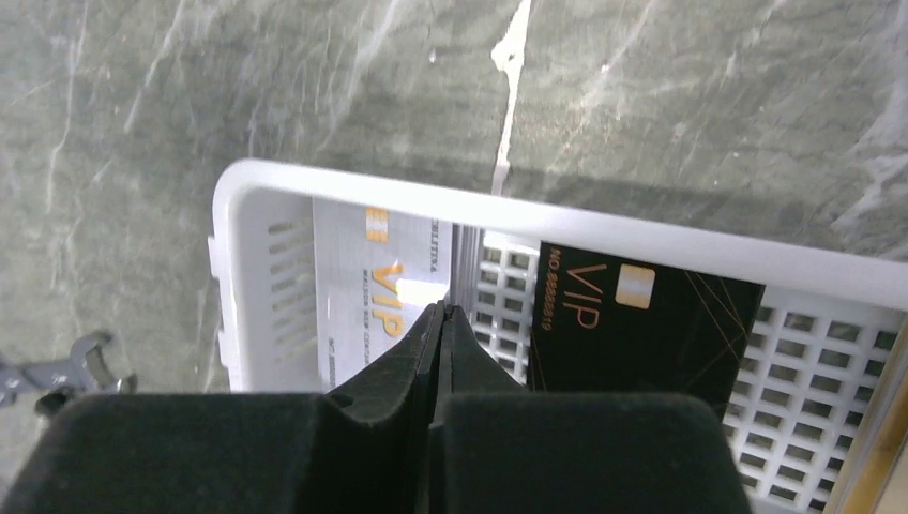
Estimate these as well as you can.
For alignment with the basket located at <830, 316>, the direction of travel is right.
